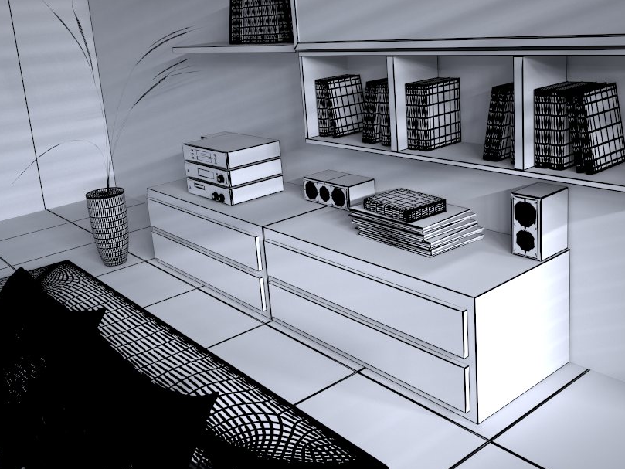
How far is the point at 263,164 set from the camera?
342cm

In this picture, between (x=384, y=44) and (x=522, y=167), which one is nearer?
(x=522, y=167)

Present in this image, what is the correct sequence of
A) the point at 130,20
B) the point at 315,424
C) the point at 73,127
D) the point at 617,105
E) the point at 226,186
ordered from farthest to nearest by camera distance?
the point at 73,127 > the point at 130,20 > the point at 226,186 > the point at 617,105 > the point at 315,424

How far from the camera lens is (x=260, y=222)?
121 inches

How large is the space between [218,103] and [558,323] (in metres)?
2.39

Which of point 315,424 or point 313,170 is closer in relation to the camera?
point 315,424

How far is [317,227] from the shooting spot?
2.95m

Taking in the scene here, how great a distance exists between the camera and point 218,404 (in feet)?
5.00

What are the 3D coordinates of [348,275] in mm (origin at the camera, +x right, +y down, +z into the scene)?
(136, 152, 2599)

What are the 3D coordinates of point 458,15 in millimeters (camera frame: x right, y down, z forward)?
(486, -728, 2221)

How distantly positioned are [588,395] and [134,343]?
1.57m

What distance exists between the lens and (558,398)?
244cm

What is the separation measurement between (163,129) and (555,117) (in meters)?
3.17

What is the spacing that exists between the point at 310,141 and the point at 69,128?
2987 millimetres

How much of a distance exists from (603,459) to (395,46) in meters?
1.49

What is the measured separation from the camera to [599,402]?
2395mm

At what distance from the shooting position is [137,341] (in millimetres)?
1855

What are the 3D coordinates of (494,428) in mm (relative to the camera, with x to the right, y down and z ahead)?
(587, 623, 2303)

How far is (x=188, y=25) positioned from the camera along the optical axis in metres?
4.11

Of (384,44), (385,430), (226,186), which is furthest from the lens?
(226,186)

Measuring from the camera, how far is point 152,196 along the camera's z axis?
3.83m

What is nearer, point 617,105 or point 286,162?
point 617,105

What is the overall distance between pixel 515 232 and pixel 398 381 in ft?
2.27
